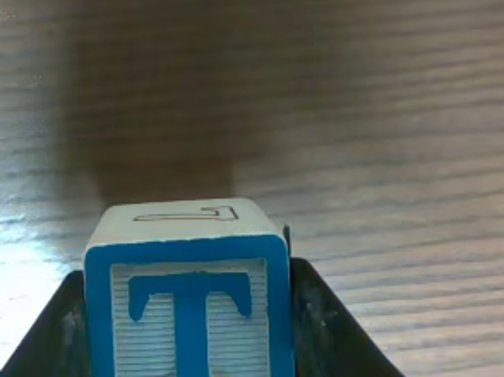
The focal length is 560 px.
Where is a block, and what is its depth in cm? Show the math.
Position in the image: (187, 257)
Edge pixels: (88, 320), (289, 310)
Size in the image = √((289 − 88)² + (320 − 310)²) = 201 px
Real size ≈ 2.9 cm
Depth = focal length × real size ÷ size in the image = 560 × 2.9 ÷ 201 = 8.1 cm
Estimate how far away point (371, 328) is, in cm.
13.4
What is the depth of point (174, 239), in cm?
8.3
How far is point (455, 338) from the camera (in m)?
0.135
